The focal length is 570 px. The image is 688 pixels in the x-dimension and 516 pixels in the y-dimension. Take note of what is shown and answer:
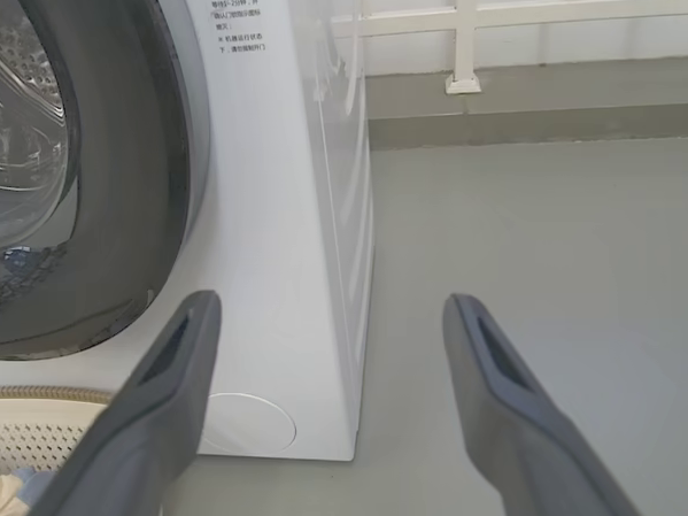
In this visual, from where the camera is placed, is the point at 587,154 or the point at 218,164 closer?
the point at 218,164

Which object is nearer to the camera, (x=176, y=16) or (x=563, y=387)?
(x=176, y=16)

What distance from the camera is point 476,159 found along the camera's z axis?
1.104m

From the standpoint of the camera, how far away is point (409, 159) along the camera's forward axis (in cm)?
112.7

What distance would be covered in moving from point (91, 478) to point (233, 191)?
1.106 feet

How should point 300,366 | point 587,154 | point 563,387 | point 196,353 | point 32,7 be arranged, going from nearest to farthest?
1. point 196,353
2. point 32,7
3. point 300,366
4. point 563,387
5. point 587,154

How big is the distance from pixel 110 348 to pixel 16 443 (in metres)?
0.186

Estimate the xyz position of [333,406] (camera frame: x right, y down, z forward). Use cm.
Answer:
(-1.0, 13.2, 52.5)

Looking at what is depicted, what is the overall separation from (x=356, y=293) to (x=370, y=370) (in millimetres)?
147

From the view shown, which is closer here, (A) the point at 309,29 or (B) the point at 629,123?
(A) the point at 309,29

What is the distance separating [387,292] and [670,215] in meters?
0.466

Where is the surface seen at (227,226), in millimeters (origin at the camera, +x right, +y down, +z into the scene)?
(-84, -23, 410)

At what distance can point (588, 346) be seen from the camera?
27.97 inches

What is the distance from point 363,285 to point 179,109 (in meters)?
0.405

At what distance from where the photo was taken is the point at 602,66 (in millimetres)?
1227

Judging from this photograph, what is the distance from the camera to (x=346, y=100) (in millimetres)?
514

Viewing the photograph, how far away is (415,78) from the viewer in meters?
1.231

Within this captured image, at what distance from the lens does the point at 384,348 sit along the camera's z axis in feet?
2.398

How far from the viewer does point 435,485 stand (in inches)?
23.01

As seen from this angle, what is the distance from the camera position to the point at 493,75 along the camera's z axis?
1.244 metres

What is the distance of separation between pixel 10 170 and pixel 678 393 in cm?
69.9

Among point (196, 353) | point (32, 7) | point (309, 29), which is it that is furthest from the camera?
point (309, 29)

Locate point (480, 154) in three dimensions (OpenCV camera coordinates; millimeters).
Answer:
(265, -203, 1117)
